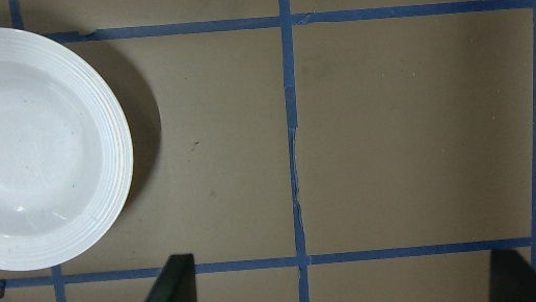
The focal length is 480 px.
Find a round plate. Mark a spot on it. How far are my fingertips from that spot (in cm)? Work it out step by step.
Where the fingertips would meet: pixel (339, 265), depth ≈ 16.0 cm
Round plate: pixel (50, 152), depth ≈ 45.6 cm
Ahead = object depth − fingertip depth = 45.6 − 16.0 = 29.6 cm
Right of the fingertips ≈ -25.5 cm
Down from the fingertips ≈ 0.5 cm
Straight-line distance = √(ahead² + right² + down²) = √(29.6² + (-25.5)² + 0.5²) = 39.1 cm
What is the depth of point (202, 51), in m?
0.45
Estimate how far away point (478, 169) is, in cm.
47.7
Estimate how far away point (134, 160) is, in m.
0.47
